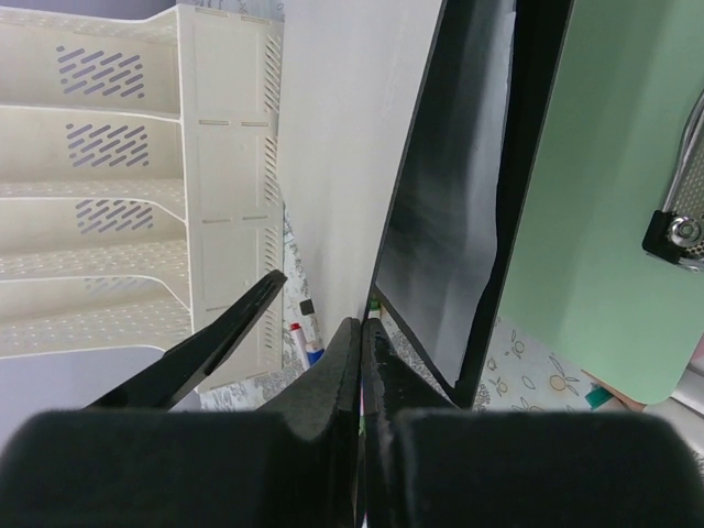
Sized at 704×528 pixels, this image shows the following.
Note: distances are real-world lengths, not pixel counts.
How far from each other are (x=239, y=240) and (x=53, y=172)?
0.277 m

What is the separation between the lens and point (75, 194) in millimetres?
473

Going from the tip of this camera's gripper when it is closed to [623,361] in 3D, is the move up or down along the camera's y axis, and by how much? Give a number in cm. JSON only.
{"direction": "down", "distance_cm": 2.2}

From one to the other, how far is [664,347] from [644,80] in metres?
0.106

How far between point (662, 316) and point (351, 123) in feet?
0.473

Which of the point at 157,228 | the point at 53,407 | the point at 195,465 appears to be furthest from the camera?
the point at 53,407

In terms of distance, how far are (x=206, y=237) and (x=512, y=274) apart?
0.871 feet

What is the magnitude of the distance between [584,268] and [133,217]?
0.555m

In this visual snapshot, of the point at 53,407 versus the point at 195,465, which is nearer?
the point at 195,465

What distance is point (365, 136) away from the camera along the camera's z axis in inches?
6.10

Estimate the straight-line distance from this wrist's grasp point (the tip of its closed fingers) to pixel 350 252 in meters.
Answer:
0.027

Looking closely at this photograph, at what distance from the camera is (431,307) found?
0.603 ft

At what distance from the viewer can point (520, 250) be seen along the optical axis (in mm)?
239

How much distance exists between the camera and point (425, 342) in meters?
0.190

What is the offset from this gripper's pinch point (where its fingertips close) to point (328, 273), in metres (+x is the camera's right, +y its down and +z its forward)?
(-0.012, -0.016, 0.034)

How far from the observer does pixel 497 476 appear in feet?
0.098

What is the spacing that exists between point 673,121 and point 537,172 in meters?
0.061

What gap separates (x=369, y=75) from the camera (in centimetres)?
15.8

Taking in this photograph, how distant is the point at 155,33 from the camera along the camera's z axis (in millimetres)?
476

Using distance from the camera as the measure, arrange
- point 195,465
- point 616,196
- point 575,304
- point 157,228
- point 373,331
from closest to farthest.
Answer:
1. point 195,465
2. point 373,331
3. point 616,196
4. point 575,304
5. point 157,228

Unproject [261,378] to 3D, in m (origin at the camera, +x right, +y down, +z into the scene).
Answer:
(-0.103, 0.131, 0.544)

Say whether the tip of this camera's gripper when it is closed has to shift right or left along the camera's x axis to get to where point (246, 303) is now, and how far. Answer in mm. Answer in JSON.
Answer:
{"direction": "left", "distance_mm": 47}

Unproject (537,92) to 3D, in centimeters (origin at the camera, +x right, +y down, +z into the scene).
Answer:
(5.4, -4.9, 13.6)

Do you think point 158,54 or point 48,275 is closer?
point 48,275

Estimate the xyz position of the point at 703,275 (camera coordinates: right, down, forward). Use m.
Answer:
(0.130, 0.004, 0.170)

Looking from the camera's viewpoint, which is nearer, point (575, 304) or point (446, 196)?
point (446, 196)

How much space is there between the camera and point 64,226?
1.853 ft
